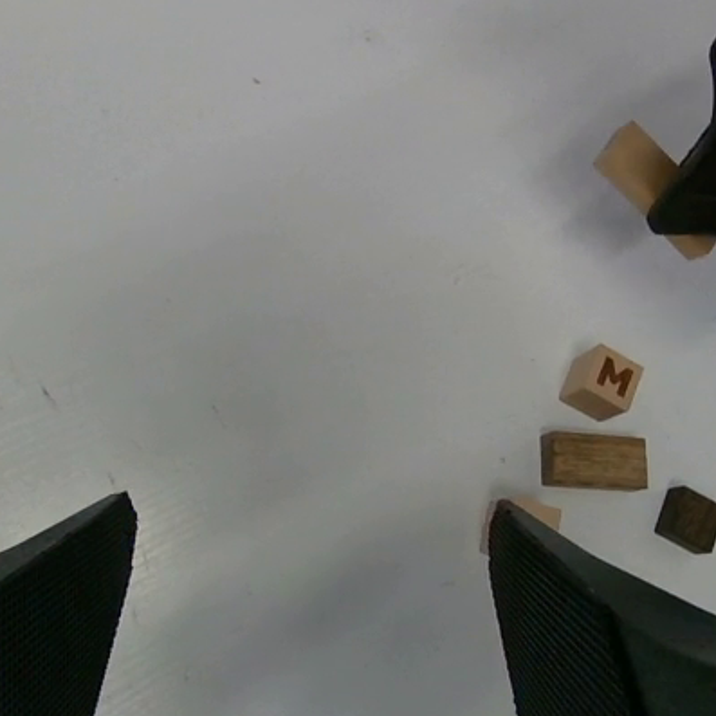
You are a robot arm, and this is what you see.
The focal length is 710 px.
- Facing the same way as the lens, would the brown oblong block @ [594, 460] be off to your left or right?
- right
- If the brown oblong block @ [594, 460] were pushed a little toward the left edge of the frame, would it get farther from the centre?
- no
